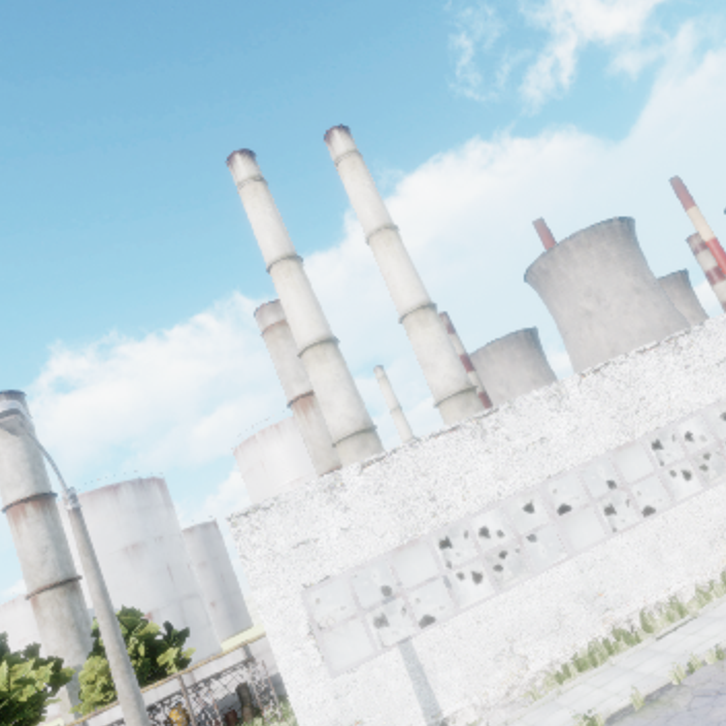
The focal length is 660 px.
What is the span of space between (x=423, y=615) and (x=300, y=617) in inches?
318

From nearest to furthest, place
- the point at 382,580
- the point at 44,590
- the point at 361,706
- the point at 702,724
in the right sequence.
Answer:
the point at 702,724, the point at 361,706, the point at 382,580, the point at 44,590

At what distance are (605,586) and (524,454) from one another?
15.4ft

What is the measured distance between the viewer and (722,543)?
20312 mm

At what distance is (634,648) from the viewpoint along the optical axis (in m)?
17.4

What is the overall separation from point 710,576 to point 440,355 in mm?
23860

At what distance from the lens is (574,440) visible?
2105cm

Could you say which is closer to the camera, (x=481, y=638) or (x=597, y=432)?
(x=481, y=638)

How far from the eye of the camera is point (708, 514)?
2057 cm

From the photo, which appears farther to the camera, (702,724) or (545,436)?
(545,436)

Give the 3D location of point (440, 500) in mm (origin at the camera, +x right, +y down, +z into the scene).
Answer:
(2472, 4247, 20140)

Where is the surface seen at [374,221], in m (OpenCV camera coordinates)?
(1.00, -9.50, 44.85)

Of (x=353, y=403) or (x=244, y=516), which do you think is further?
(x=353, y=403)

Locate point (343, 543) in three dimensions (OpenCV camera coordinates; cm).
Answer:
(-47, 533, 1956)

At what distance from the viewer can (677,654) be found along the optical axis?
15.7 metres

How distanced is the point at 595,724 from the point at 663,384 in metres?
12.1

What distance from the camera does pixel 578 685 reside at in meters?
17.0

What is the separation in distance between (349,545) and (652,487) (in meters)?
20.4

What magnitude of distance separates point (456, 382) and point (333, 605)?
1499 cm

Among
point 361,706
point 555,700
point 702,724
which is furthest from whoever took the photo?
point 361,706

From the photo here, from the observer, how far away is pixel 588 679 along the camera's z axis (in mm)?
17090

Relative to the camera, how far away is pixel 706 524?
2046 centimetres

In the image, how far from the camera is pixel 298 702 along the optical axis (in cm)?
1818
